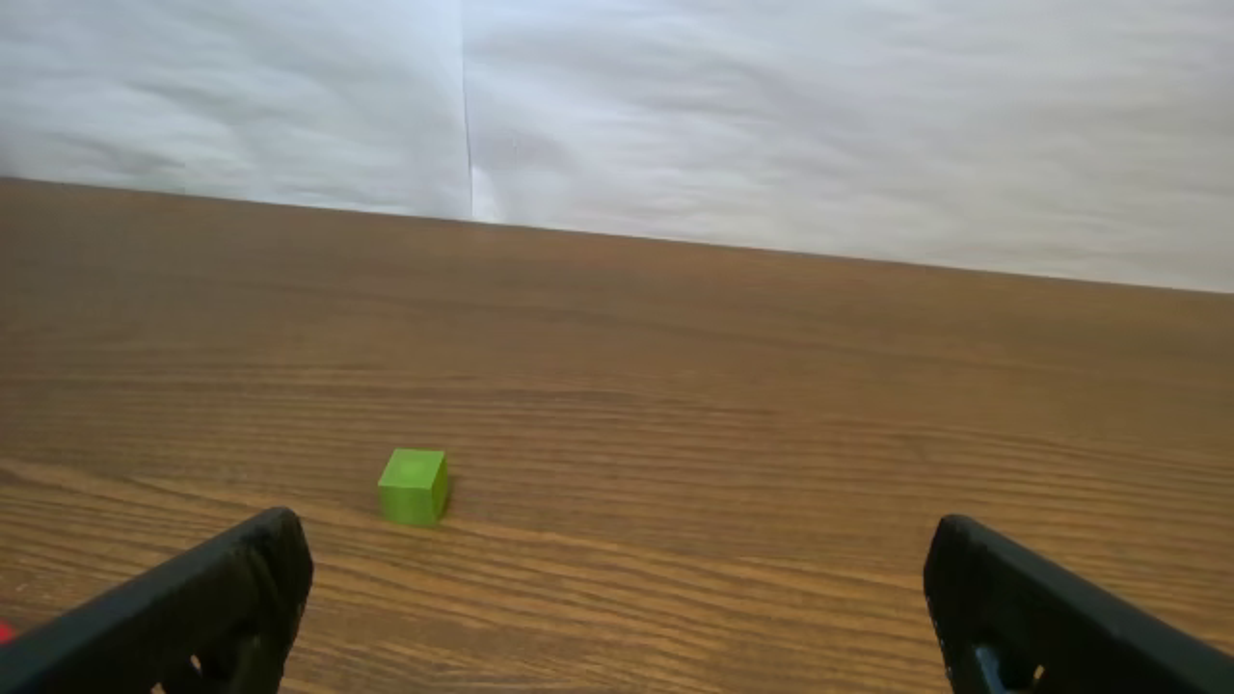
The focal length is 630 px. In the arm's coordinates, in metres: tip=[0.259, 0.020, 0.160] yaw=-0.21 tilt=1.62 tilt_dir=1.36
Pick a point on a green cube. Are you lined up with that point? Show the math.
Green cube: at (415, 484)
Spot straight below the gripper: below the image
Error right in the image ≈ -0.102 m
Error up in the image ≈ 0.152 m
Image right, in the arm's axes = (cos(yaw), sin(yaw)) = (cos(-0.21), sin(-0.21)) = (0.978, -0.208)
Image up, in the arm's axes = (-sin(yaw), cos(yaw)) = (0.208, 0.978)
Move = error right * image right + error up * image up = -0.102 * (0.978, -0.208) + 0.152 * (0.208, 0.978) = (-0.068, 0.170) m
New position = tip + move = (0.259, 0.020) + (-0.068, 0.170) = (0.191, 0.190) m
Distance to move = sqrt((-0.068)^2 + 0.170^2) = 0.183 m
Lined up (within 0.02 m)? 0.183 >= 0.02, so no
